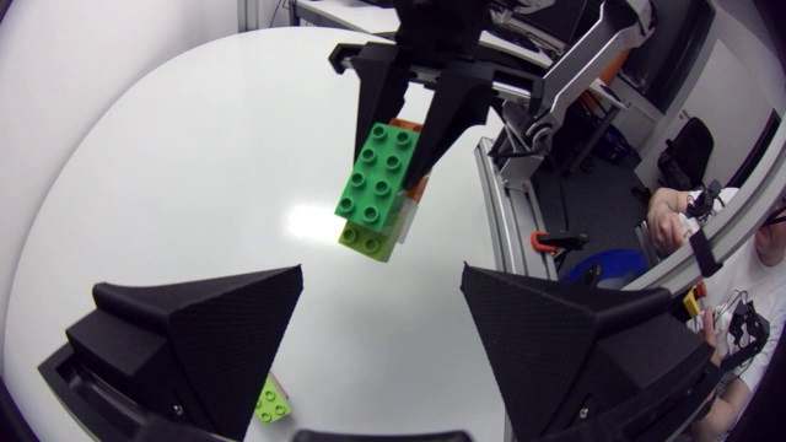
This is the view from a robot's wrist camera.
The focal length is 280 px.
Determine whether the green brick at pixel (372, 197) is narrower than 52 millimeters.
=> yes
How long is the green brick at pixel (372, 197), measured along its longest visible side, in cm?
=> Around 6.1 centimeters long.
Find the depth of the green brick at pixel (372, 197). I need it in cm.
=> Estimated at 15.7 centimeters.
